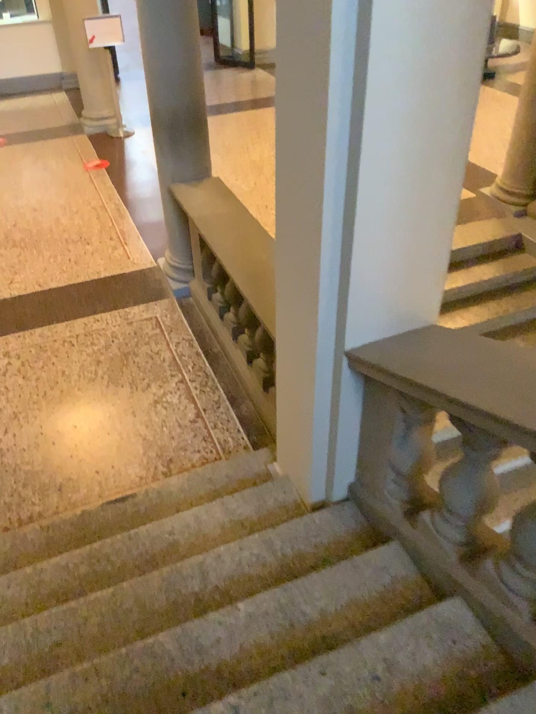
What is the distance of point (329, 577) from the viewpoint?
6.90 feet

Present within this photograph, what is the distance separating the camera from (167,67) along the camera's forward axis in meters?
3.84

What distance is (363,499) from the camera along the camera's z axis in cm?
236

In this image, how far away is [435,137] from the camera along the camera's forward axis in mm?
1663

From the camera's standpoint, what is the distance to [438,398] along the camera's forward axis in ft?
5.19

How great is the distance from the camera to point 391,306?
1963 millimetres

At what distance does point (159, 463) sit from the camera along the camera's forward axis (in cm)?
329

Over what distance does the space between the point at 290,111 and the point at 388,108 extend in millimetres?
340

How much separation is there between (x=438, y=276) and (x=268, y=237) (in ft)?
5.47

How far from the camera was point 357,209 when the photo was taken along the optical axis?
1.74 metres

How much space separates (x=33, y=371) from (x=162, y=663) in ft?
8.47

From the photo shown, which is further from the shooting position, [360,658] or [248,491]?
[248,491]

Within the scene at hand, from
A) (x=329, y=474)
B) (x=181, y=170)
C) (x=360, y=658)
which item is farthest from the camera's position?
(x=181, y=170)

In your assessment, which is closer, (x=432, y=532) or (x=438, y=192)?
(x=438, y=192)

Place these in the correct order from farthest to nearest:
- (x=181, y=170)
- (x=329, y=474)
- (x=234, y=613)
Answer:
(x=181, y=170)
(x=329, y=474)
(x=234, y=613)

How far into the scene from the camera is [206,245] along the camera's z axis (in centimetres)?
362

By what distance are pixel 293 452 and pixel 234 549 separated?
19.5 inches

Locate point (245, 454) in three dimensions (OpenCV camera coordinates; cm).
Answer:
(-12, 59, 329)

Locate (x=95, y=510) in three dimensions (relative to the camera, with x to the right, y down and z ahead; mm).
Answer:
(-844, 792, 2904)

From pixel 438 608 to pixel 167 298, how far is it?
328 cm

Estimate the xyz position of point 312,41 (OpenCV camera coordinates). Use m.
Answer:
(0.12, -0.81, 1.55)

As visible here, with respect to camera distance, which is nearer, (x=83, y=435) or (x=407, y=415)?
(x=407, y=415)

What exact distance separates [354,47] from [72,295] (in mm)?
3568
